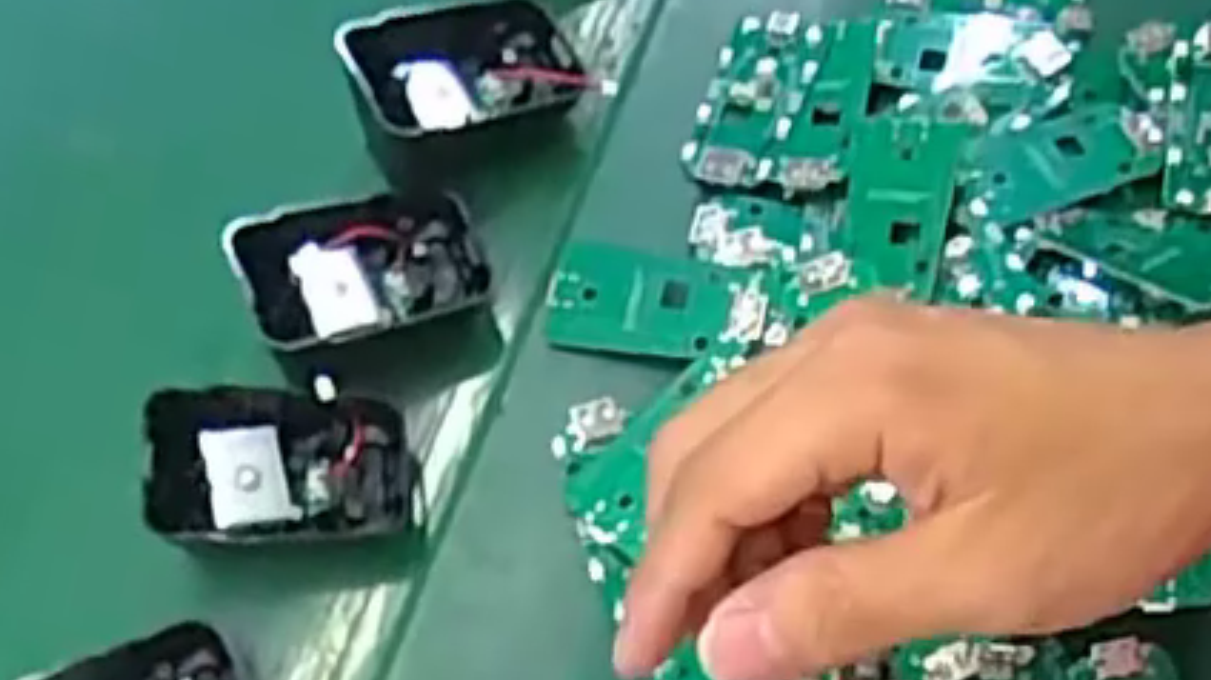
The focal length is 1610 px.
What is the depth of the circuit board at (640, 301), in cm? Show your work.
Edges: (546, 293), (764, 320)
Actual size ≈ 6.4 cm
Size in pixels = √((764 − 546)² + (320 − 293)²) = 220 px
Distance from the camera = focal length × actual size ÷ size in pixels = 1610 × 6.4 ÷ 220 = 46.8 cm
